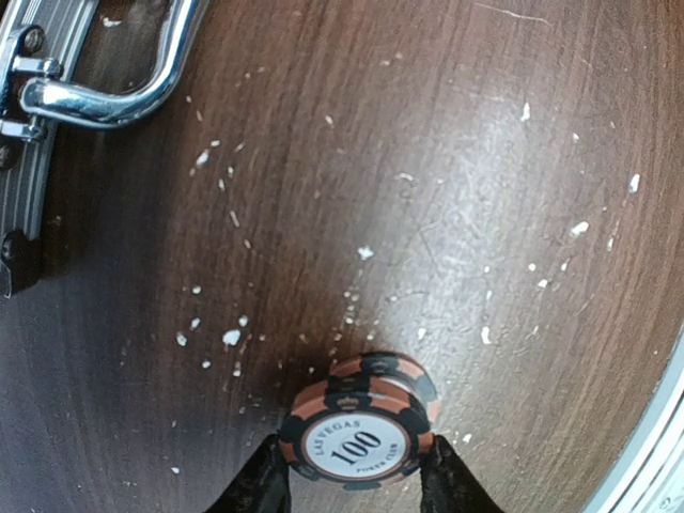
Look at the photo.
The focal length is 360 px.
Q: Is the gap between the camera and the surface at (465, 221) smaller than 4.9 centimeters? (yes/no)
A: no
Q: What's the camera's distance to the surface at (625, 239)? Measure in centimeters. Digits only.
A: 10.4
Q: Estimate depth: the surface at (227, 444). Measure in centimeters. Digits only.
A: 10.4
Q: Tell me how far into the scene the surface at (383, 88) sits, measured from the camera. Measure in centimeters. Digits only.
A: 8.6
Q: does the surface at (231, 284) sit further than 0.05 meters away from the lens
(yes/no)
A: yes
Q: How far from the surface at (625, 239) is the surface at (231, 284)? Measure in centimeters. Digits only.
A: 13.3
